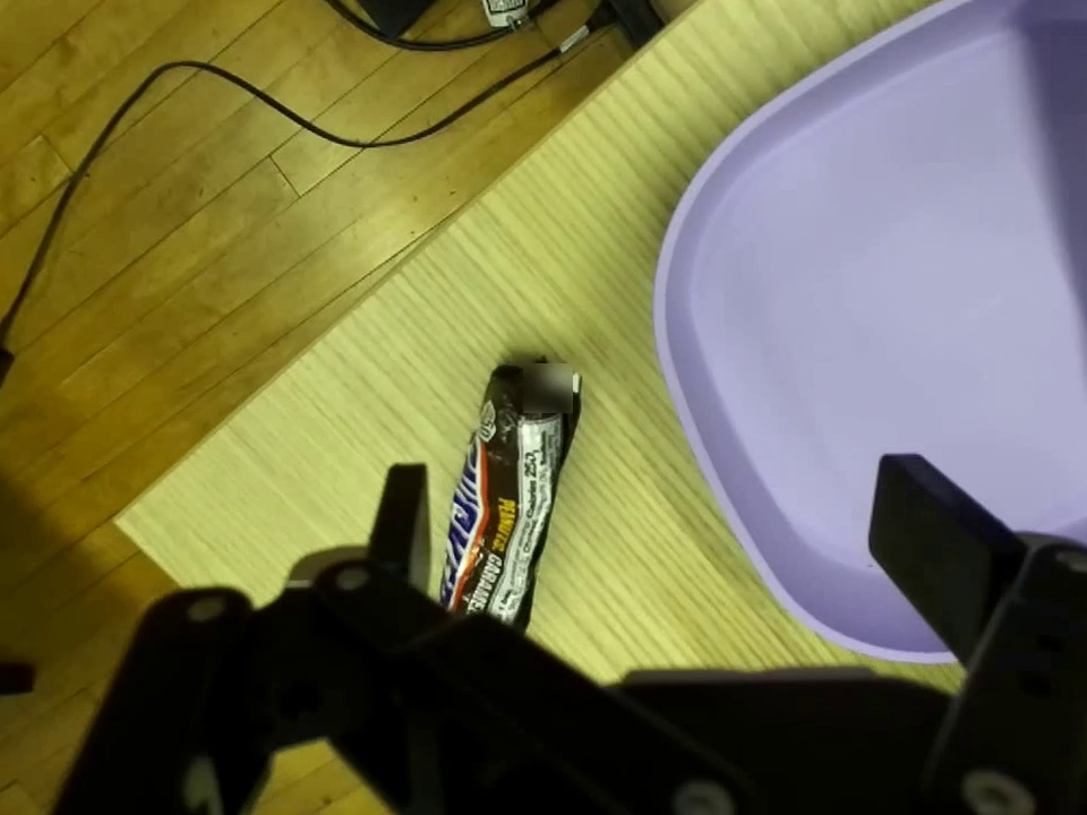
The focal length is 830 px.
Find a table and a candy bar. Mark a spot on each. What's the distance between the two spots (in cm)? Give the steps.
Table: at (343, 418), depth ≈ 27.1 cm
Candy bar: at (508, 499), depth ≈ 25.2 cm
Offset in the image plane ≈ 5.9 cm
Depth offset = 27.1 - 25.2 = 1.9 cm
Straight-line distance = sqrt(offset in the image plane^2 + depth offset^2) = sqrt(5.9^2 + 1.9^2) = 6.2 cm
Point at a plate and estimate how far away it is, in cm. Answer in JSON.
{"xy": [875, 284], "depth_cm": 25.0}
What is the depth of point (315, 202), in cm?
95.9
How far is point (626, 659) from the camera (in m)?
0.294
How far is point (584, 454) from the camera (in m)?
0.271
